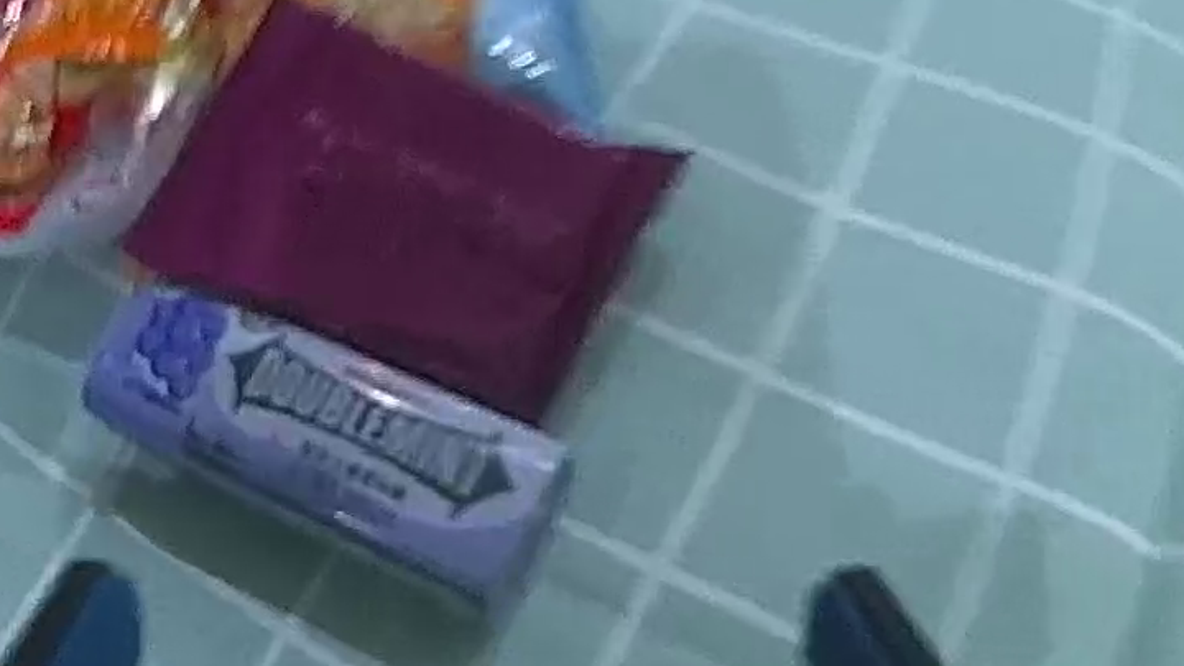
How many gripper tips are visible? Two gripper tips are visible at the bottom edge.
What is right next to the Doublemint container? A dark purple packet is right next to the Doublemint container.
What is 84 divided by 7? It's 12
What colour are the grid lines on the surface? The grid lines are white.
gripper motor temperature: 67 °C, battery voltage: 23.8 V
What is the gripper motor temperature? 67 °C
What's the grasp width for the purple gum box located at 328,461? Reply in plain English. Around 26 millimeters across.
